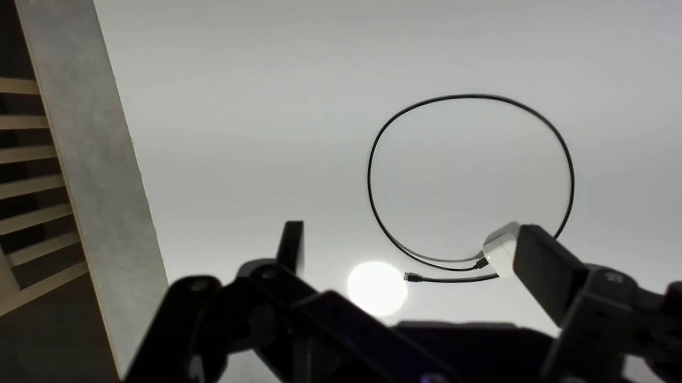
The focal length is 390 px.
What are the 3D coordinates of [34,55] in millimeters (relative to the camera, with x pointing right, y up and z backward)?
(-505, 229, -644)

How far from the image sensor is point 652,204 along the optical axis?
0.490 m

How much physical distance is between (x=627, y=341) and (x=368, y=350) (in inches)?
2.22

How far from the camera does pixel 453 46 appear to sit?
1.611 ft

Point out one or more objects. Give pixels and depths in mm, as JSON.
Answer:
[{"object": "small dark connector", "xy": [413, 277], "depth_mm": 584}]

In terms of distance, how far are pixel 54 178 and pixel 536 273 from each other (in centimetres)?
88.9

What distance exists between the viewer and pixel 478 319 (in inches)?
22.86

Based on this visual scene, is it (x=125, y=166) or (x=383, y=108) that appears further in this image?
(x=125, y=166)

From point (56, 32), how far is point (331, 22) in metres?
0.452

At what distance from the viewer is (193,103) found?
593 millimetres

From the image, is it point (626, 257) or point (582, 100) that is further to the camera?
point (626, 257)

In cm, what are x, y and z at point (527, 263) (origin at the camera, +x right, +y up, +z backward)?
(7.2, -2.7, -15.2)

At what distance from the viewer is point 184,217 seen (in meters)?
0.653

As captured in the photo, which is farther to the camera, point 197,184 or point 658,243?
point 197,184

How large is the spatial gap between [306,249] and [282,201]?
85 millimetres

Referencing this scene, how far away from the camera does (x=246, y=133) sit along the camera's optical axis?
1.923 feet

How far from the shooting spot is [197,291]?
10.4cm

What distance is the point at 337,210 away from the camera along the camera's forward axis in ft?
1.925
